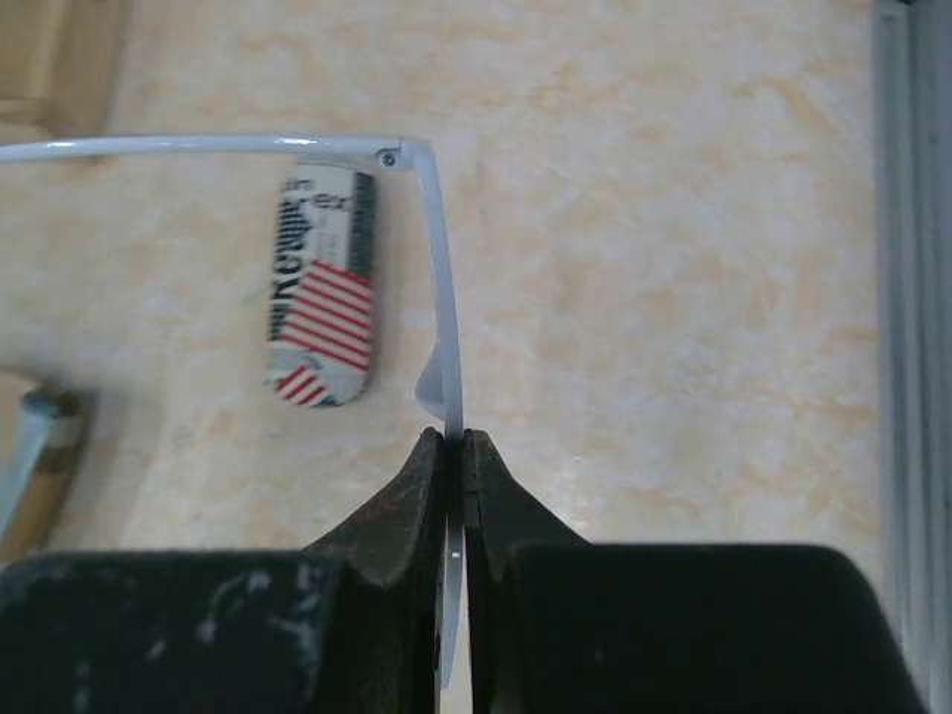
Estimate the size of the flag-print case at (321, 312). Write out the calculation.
True span ≈ 15.2 cm
Opposite edges: (318, 407), (326, 161)
Span in the image = √((326 - 318)² + (407 - 161)²) = 246 px
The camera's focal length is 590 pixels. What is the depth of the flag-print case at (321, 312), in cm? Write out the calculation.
Depth = focal length × true span / span in the image = 590 × 15.2 / 246 = 36.5 cm
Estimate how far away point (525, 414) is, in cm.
37.5
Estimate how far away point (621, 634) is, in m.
0.031
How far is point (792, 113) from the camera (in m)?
0.410
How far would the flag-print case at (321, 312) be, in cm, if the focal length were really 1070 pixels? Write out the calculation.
Depth = focal length × true span / span in the image = 1070 × 15.2 / 246 = 66.1 cm
